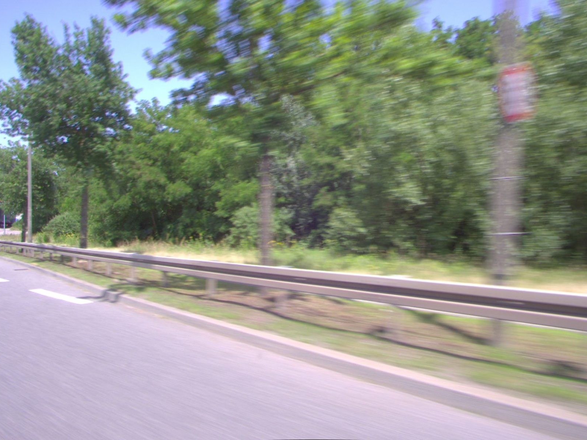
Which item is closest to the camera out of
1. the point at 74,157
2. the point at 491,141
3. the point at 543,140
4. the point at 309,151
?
the point at 543,140

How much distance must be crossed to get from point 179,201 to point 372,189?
14.2 meters

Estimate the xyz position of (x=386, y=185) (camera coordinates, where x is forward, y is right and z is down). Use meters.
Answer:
(13.15, 3.44, -1.22)

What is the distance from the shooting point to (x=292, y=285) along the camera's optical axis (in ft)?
16.6

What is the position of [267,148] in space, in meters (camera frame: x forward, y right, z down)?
(6.61, -0.47, -1.25)

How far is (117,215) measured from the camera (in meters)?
30.1

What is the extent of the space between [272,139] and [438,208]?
24.9 feet

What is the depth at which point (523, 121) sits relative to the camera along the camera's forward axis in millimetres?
3851

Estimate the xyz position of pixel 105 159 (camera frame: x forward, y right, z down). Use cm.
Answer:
(1484, -746, -230)

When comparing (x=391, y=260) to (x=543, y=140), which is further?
(x=391, y=260)

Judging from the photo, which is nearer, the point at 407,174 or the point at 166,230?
the point at 407,174

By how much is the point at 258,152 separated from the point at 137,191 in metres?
18.7

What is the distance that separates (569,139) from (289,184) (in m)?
14.7

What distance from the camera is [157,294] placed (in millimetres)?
7443

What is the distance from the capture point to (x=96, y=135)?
14.2m

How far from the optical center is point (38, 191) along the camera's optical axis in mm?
23702

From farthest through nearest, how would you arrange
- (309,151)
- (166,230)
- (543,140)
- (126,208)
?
(126,208) > (166,230) > (309,151) > (543,140)

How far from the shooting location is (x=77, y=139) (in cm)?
1474

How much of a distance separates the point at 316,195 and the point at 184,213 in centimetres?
958

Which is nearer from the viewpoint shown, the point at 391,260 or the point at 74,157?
the point at 391,260

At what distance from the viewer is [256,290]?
7.85 metres

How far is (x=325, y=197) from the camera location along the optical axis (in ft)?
55.7

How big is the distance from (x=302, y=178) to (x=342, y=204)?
5.47 metres
